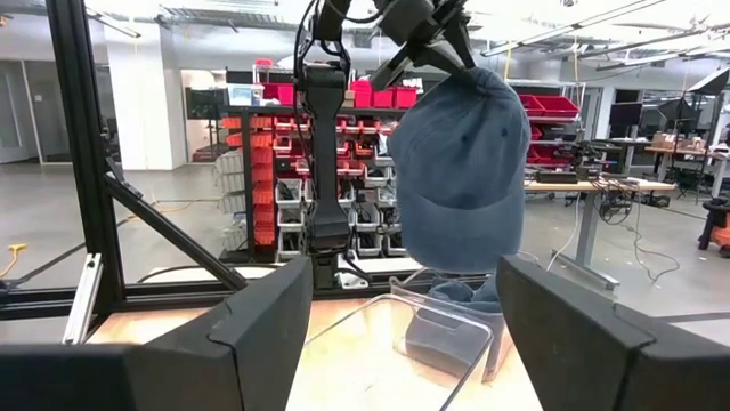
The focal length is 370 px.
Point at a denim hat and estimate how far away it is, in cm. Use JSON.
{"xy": [460, 140], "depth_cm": 42.8}
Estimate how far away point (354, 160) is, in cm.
231.6
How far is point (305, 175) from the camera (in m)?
2.514
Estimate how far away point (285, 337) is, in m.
0.082
